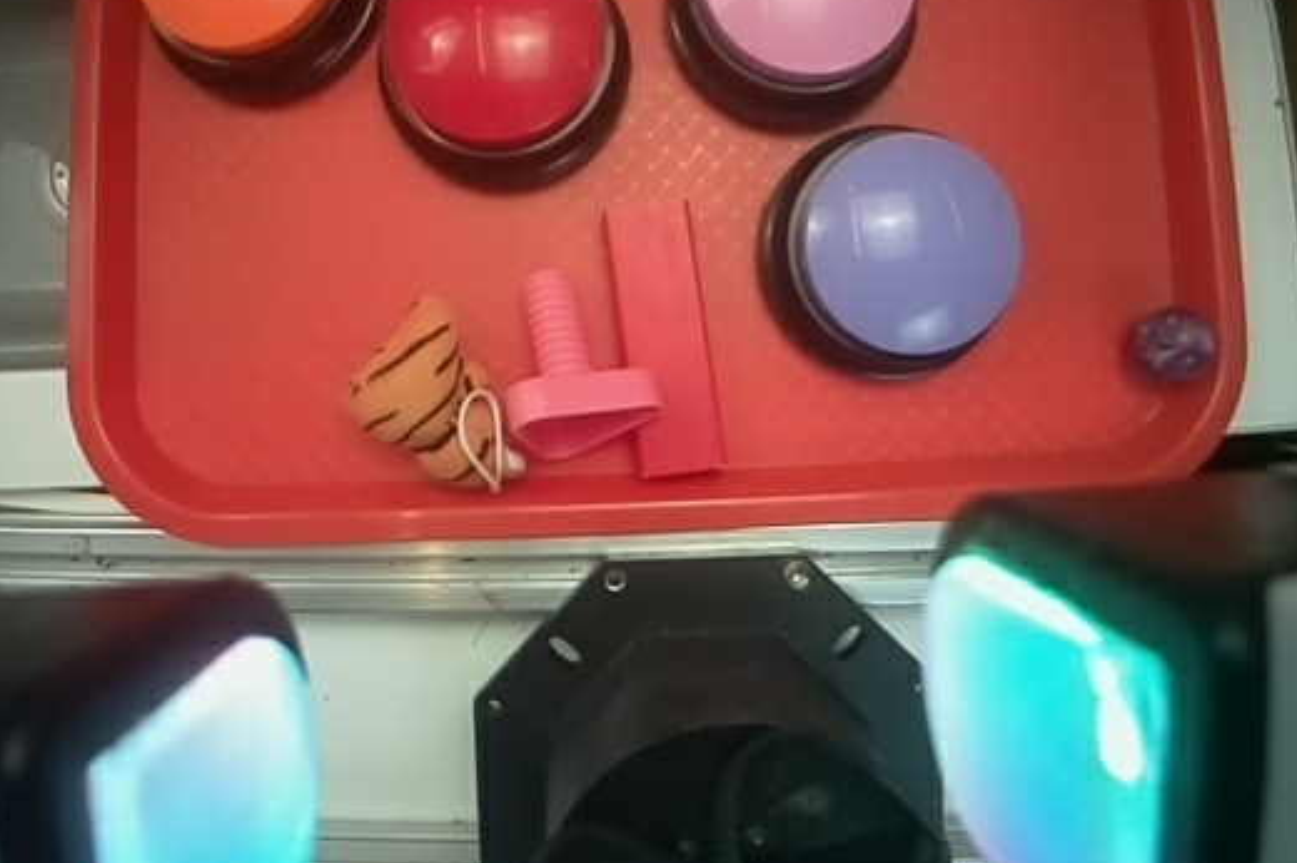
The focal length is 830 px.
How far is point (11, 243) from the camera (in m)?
0.289
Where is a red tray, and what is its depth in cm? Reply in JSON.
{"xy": [1116, 23], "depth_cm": 29.3}
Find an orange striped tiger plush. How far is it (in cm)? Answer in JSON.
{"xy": [422, 390], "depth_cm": 24.2}
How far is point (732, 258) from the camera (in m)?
0.283
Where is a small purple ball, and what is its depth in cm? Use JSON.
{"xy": [1166, 345], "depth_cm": 27.6}
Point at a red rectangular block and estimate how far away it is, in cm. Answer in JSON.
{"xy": [669, 340], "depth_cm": 27.1}
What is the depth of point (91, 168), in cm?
26.1
